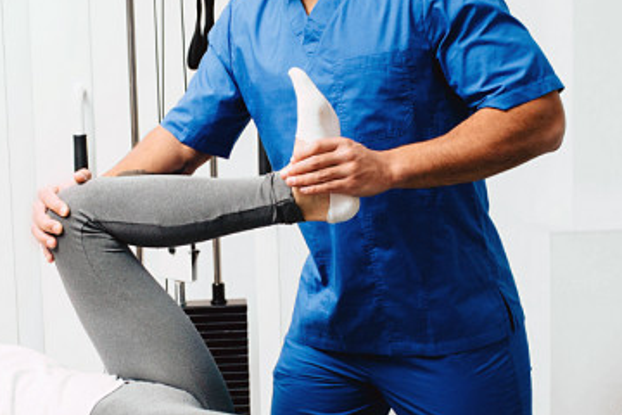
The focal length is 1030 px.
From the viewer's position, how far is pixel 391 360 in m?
1.64

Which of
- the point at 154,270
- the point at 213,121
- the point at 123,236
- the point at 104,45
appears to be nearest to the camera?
the point at 123,236

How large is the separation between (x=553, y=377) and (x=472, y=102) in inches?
45.4

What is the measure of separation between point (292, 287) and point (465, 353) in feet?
3.34

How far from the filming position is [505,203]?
8.62 feet

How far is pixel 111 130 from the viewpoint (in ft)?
8.64

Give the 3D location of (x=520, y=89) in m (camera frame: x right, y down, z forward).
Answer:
(0.30, -0.17, 1.49)

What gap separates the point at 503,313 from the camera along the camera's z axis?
1648 mm

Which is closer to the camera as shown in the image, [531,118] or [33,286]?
[531,118]

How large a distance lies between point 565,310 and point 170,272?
103 centimetres

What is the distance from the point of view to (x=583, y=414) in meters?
2.52

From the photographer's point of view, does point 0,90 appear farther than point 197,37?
Yes

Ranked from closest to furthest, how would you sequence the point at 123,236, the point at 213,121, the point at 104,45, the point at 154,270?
1. the point at 123,236
2. the point at 213,121
3. the point at 154,270
4. the point at 104,45

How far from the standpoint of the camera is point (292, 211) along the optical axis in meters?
1.38

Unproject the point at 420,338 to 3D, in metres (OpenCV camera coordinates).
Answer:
(0.17, 0.20, 1.61)

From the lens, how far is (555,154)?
258 centimetres

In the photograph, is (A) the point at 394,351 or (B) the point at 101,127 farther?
(B) the point at 101,127

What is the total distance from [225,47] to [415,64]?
0.35 m

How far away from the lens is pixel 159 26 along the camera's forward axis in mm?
2604

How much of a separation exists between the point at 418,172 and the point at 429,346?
33 centimetres

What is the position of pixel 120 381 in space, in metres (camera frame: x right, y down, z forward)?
(-0.28, 0.26, 1.52)

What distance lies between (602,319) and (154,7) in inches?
52.4

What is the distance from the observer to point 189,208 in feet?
4.56
